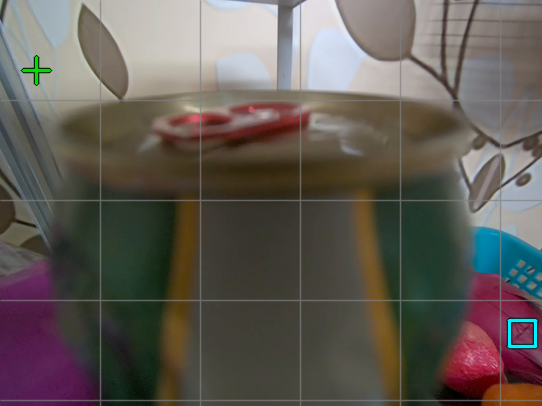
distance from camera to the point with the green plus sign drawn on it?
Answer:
~26.4 centimetres
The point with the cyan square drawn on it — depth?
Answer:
~22.8 centimetres
